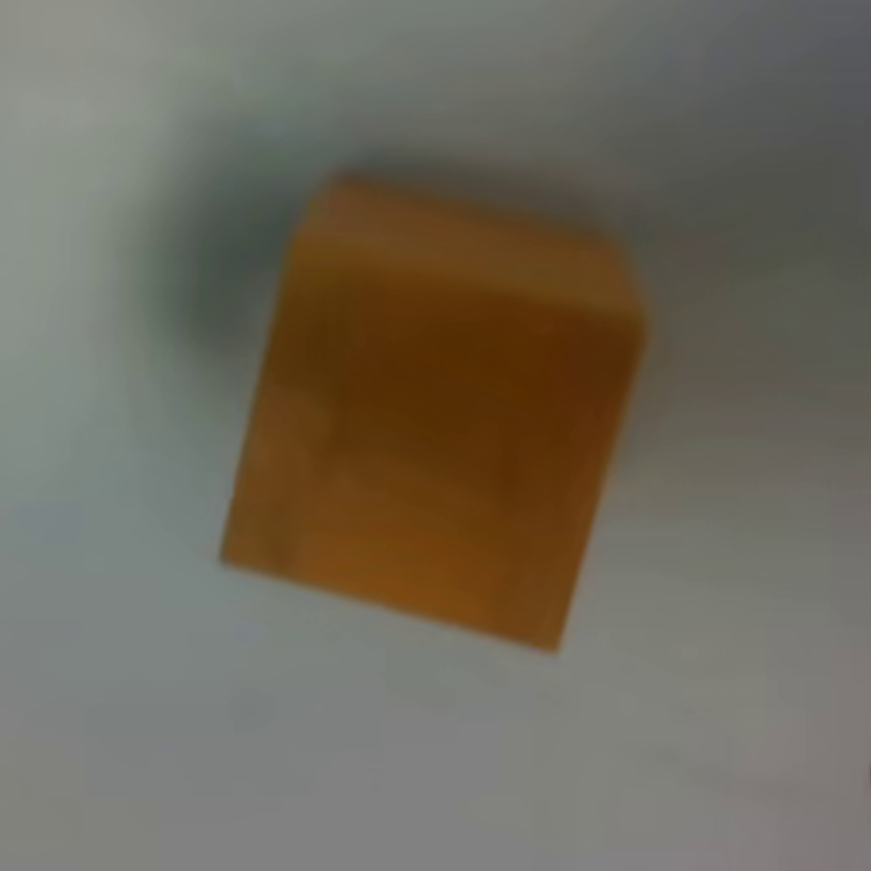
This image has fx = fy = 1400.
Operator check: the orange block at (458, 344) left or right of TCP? The orange block at (458, 344)? right.
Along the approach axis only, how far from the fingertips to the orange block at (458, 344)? Approximately 37 millimetres.
